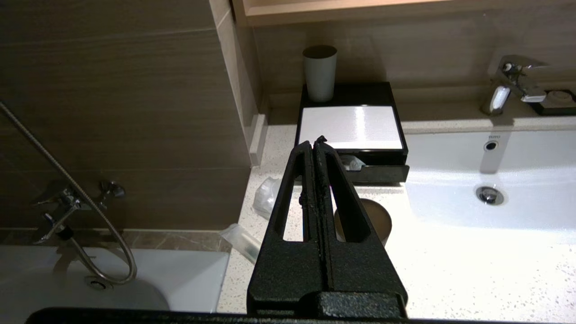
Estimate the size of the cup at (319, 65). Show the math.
Physical span ≈ 12.3 cm
Endpoints: (319, 45), (319, 101)
Span in the image = 101 − 45 = 56 px
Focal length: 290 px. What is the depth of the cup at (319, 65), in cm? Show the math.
Depth = focal length × physical span ÷ span in the image = 290 × 12.3 ÷ 56 = 63.7 cm
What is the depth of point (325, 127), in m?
0.610
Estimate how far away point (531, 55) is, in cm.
65.9
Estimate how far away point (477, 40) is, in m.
0.646
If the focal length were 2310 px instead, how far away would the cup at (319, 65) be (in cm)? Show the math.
Depth = focal length × physical span ÷ span in the image = 2310 × 12.3 ÷ 56 = 507.4 cm
